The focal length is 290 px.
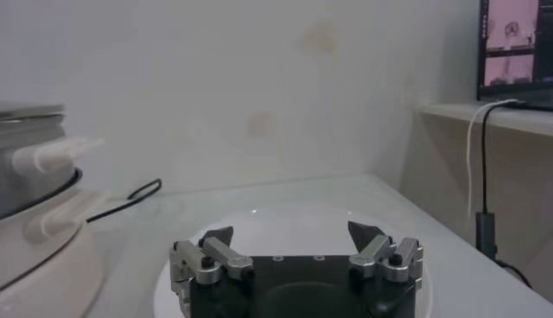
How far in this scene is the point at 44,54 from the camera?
1.837ft

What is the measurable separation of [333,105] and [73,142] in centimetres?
51.2

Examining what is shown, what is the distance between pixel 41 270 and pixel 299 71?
54.4 centimetres

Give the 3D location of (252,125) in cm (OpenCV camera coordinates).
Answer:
(-5.9, -8.8, 64.8)

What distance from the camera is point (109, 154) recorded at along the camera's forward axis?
62.8 cm

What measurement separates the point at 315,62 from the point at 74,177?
1.631 feet

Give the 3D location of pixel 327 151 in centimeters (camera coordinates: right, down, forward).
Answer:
(11.6, -3.1, 68.8)

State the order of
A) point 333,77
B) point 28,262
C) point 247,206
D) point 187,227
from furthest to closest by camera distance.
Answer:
point 333,77 > point 247,206 > point 187,227 > point 28,262

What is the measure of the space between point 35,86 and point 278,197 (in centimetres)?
54.9

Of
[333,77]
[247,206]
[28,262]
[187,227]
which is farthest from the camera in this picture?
[333,77]

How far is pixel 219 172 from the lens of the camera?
0.668 metres

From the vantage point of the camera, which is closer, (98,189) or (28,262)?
(28,262)

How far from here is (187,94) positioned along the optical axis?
61.2 centimetres

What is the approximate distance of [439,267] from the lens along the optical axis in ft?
1.192

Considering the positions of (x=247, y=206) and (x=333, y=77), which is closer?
(x=247, y=206)

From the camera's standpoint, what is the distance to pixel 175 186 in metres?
0.665

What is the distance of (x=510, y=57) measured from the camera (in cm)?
59.3

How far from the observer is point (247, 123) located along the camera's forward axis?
2.114ft

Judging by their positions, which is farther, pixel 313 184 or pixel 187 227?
pixel 313 184

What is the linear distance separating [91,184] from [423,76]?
811 millimetres

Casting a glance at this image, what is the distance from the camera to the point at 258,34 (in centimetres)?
59.4

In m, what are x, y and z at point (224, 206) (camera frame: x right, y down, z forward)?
(-0.112, 0.087, 0.585)

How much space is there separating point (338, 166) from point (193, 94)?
377mm
